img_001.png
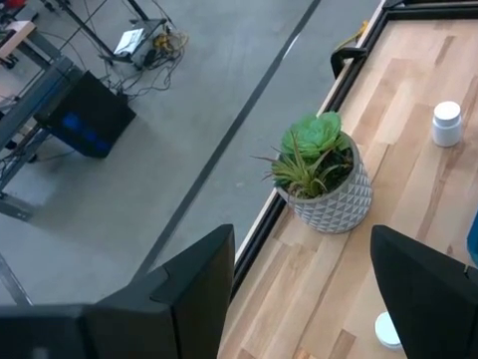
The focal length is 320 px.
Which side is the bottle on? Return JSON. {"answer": "right"}
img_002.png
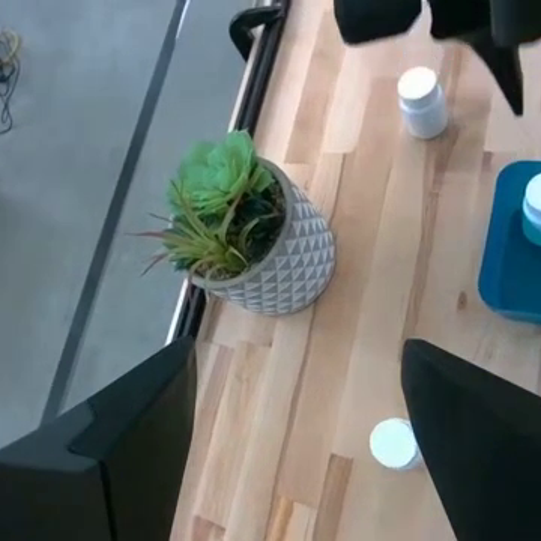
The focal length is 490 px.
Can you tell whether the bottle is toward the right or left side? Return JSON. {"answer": "right"}
